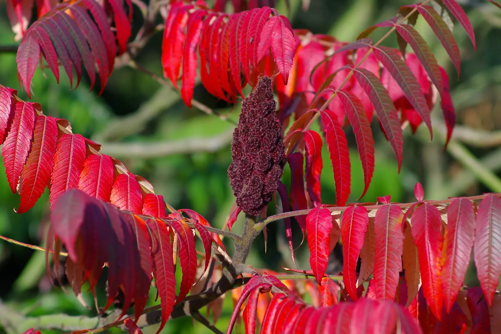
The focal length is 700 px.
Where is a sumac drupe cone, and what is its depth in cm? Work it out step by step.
Position in the image: (257, 151)
Endpoints: (251, 215), (263, 76)
Size in the image = sqrt((263 - 251)^2 + (215 - 76)^2) = 140 px
True size ≈ 14.0 cm
Depth = focal length * true size / size in the image = 700 * 14.0 / 140 = 70.0 cm
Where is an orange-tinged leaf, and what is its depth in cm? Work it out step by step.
Position in the image: (429, 253)
Endpoints: (424, 202), (438, 319)
Size in the image = sqrt((438 - 424)^2 + (319 - 202)^2) = 118 px
True size ≈ 10.6 cm
Depth = focal length * true size / size in the image = 700 * 10.6 / 118 = 62.9 cm
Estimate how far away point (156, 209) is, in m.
0.695
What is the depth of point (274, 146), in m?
0.701
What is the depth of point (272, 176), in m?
0.705
